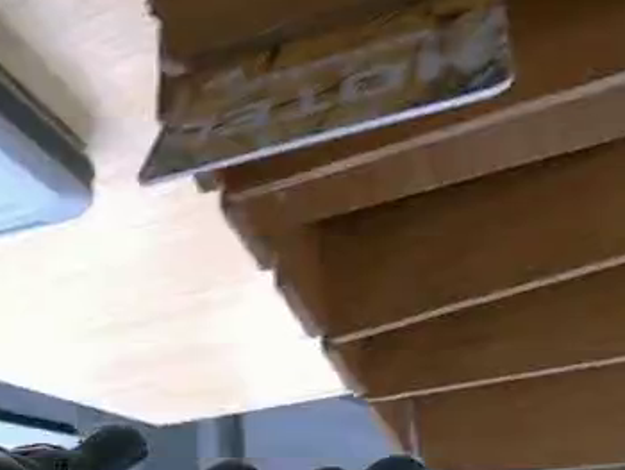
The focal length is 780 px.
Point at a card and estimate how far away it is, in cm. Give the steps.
Location: (338, 75)
Edges: (161, 119), (509, 28)
Apparent span = √((509 - 161)² + (119 - 28)²) = 360 px
True span ≈ 5.6 cm
Distance from the camera = focal length · true span / apparent span = 780 · 5.6 / 360 = 12.1 cm
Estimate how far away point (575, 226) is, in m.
0.167
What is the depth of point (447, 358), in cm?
20.4
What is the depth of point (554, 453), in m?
0.209
